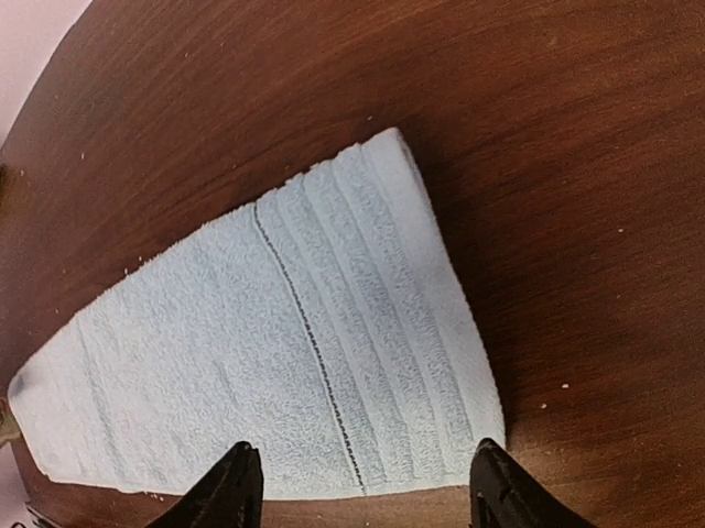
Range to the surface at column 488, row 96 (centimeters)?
14.0 centimeters
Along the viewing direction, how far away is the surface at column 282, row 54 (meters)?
0.184 meters
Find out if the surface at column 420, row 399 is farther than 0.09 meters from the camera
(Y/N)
Y
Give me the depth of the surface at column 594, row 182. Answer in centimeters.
12.2 centimeters
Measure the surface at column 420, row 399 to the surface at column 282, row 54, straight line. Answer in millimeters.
189 millimeters
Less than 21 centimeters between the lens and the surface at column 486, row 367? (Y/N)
Y
